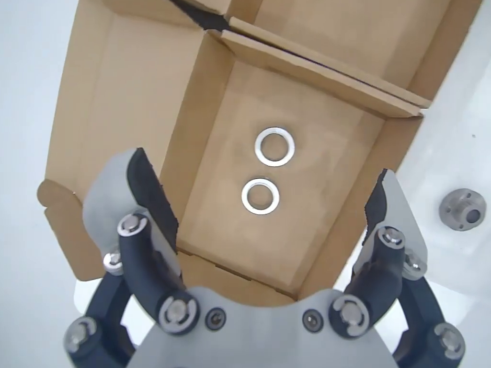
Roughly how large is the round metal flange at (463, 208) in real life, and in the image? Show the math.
Real size ~ 5.5 cm
Edge pixels: (453, 229), (472, 190)
Size in the image = sqrt((472 - 453)**2 + (229 - 190)**2) = 43 px
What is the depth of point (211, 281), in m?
0.32
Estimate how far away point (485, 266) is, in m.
0.30
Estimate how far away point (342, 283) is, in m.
0.32
